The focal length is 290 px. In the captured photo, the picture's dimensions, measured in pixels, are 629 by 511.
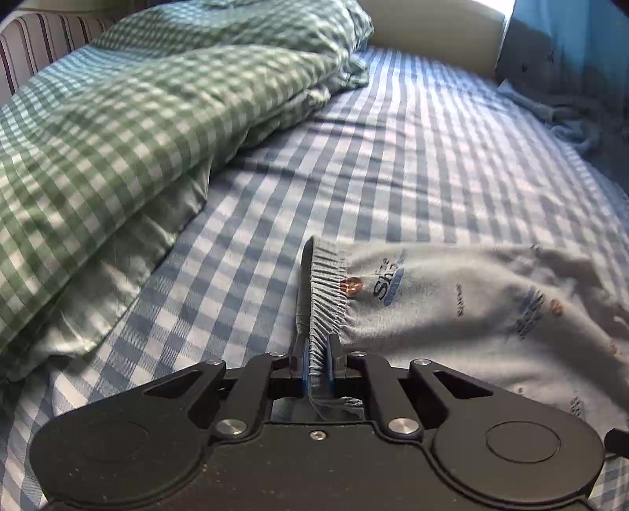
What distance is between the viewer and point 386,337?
180 mm

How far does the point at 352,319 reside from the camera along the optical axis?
0.18 meters

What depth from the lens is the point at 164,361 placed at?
187mm

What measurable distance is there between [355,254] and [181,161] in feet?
0.55

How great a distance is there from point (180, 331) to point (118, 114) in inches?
7.93

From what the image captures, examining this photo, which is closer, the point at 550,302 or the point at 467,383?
the point at 467,383

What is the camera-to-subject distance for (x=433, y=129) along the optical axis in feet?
1.35

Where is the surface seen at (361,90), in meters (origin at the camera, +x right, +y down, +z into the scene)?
(0.084, -0.344, 0.483)

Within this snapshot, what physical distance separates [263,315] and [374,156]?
24.6cm

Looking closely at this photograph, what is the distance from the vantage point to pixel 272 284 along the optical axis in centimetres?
23.4

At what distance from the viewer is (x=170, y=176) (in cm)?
22.1

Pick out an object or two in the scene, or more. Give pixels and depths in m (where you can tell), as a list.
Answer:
- pants (471,307): 0.201 m
- elastic waistband (328,291): 0.188 m
- green checked duvet (117,137): 0.183 m
- cream headboard (432,28)

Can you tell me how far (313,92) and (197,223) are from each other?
252 mm

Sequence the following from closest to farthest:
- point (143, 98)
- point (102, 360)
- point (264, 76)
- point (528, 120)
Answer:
point (102, 360)
point (143, 98)
point (264, 76)
point (528, 120)

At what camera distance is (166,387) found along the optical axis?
77mm

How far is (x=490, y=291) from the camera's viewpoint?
209mm

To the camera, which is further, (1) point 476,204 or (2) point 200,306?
(1) point 476,204

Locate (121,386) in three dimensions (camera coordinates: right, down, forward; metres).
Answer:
(-0.146, 0.086, 0.171)
